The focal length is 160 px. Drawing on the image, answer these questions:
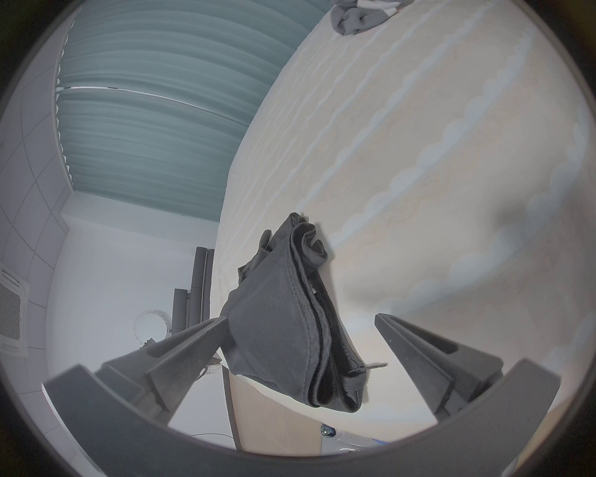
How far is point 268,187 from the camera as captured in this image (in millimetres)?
332

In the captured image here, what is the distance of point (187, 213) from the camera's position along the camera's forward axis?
7.036 ft

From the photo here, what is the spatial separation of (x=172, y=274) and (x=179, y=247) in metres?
0.42

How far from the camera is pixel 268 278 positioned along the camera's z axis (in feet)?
0.62

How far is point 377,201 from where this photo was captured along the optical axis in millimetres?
122

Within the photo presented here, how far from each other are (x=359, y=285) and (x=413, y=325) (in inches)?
2.28

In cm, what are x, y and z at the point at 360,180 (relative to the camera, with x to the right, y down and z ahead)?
(5.8, -5.4, 13.9)

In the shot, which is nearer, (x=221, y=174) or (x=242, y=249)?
(x=242, y=249)

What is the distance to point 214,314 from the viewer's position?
612 mm

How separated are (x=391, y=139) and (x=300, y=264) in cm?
13.9

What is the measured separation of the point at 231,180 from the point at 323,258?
1.03m

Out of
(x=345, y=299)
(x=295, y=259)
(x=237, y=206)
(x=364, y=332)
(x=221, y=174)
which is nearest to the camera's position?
(x=364, y=332)

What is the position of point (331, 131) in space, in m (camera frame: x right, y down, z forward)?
(0.045, -0.142, 0.188)

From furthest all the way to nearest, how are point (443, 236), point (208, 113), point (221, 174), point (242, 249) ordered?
1. point (221, 174)
2. point (208, 113)
3. point (242, 249)
4. point (443, 236)

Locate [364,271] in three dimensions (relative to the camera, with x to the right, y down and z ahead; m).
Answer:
(0.053, 0.026, 0.120)

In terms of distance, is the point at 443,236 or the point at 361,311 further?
the point at 361,311

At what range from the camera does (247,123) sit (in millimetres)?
1300

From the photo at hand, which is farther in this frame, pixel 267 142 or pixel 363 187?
pixel 267 142

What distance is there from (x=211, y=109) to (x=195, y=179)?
0.90m

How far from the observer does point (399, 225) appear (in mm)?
103

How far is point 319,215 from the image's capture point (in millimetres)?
178

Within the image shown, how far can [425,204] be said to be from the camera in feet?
0.29

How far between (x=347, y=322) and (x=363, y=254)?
0.189 feet
